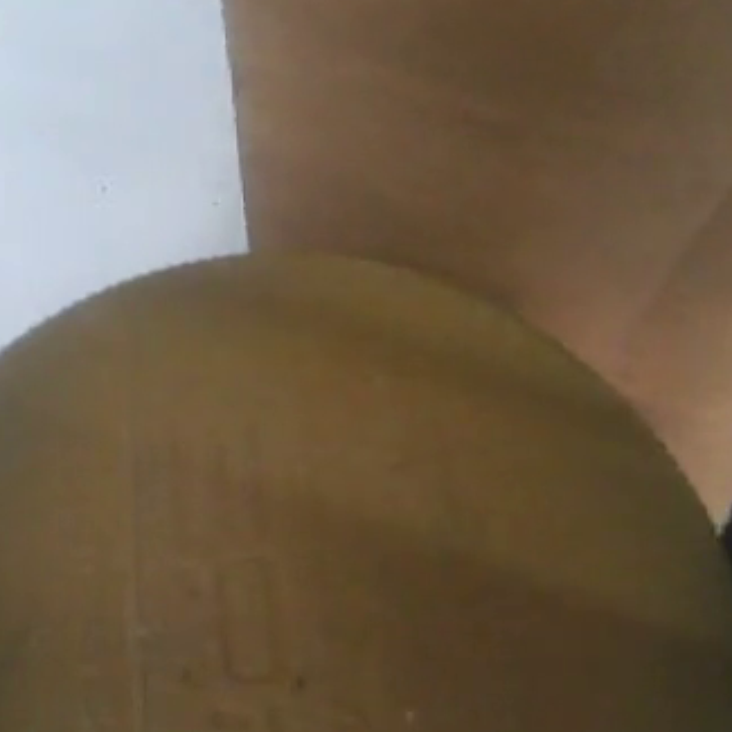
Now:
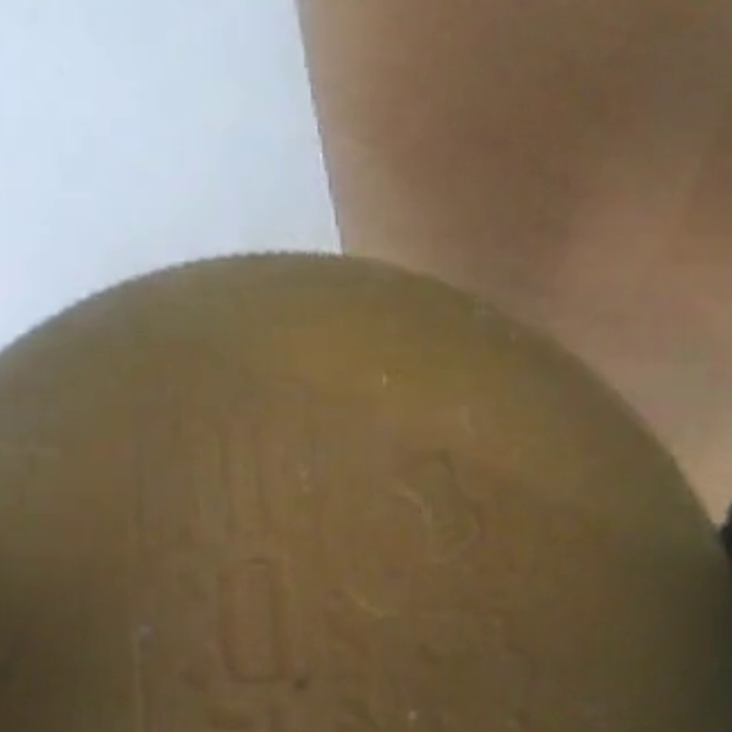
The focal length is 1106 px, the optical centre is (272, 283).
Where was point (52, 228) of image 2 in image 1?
out of view
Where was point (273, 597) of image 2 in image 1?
moved
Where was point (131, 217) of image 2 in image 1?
out of view
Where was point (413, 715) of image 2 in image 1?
moved
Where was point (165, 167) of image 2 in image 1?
out of view
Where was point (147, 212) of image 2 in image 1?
out of view
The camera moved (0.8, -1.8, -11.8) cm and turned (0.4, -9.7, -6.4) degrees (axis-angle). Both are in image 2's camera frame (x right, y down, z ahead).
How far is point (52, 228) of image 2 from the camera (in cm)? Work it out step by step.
In image 1: out of view, so can't triangulate
Estimated depth ≈ 45.2 cm
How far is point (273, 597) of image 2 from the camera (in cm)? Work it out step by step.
In image 1: it moved, so can't triangulate
Estimated depth ≈ 8.2 cm
